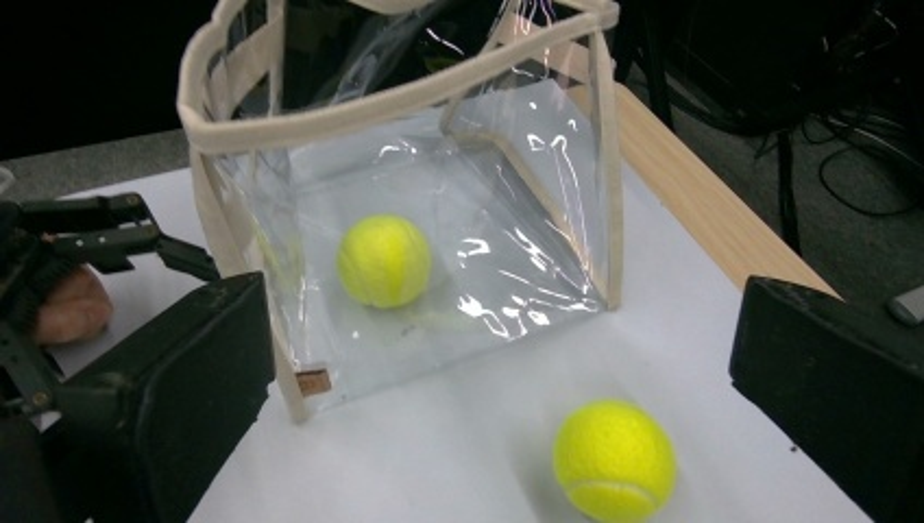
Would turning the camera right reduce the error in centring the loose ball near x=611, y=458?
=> yes
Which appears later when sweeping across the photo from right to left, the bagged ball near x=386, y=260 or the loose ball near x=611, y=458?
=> the bagged ball
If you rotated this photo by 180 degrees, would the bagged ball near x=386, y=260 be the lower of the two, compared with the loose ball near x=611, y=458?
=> yes
